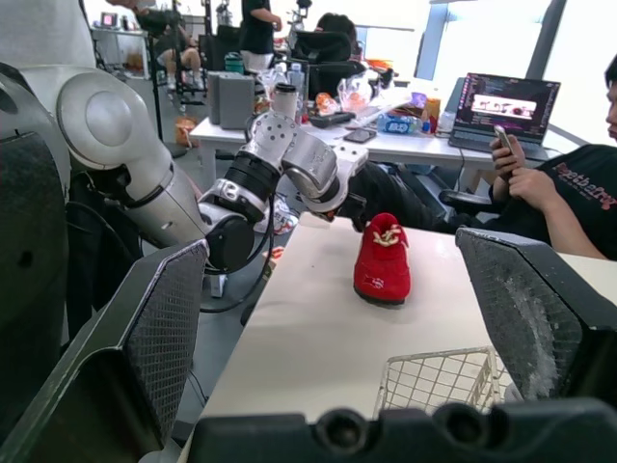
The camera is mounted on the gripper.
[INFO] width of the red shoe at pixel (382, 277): 6.5 cm.
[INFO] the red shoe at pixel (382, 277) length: 12.2 cm.
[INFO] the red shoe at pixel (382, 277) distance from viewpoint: 48.8 cm.
